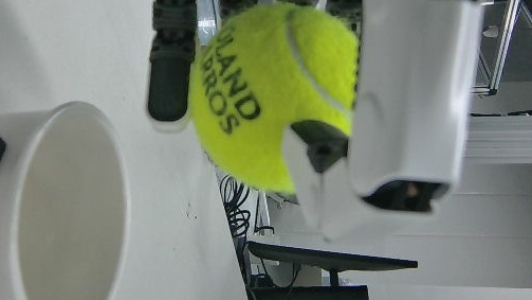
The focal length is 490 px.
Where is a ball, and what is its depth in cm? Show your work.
Position in the image: (278, 66)
Edges: (264, 189), (279, 3)
Apparent size = sqrt((279 - 264)^2 + (189 - 3)^2) = 187 px
Real size: about 5.3 cm
Distance from the camera = focal length * real size / apparent size = 490 * 5.3 / 187 = 13.9 cm
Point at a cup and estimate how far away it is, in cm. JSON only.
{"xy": [13, 237], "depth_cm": 15.8}
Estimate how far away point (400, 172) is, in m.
0.079
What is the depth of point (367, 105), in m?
0.083
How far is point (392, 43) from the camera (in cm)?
7.8
